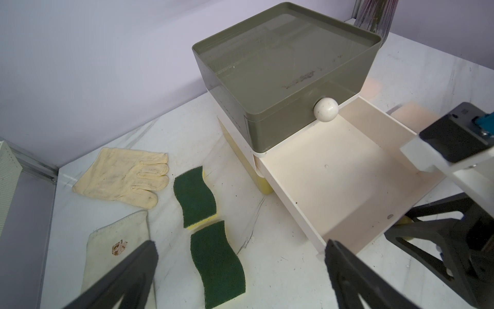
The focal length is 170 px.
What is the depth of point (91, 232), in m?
0.383
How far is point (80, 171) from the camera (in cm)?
48.5
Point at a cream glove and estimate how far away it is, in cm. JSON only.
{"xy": [120, 176], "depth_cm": 44.0}
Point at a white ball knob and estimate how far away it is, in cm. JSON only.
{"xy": [325, 109], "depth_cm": 21.5}
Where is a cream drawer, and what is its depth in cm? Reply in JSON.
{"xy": [294, 205], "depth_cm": 21.2}
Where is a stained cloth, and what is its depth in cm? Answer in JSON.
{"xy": [115, 256], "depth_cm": 34.1}
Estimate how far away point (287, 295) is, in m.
0.271
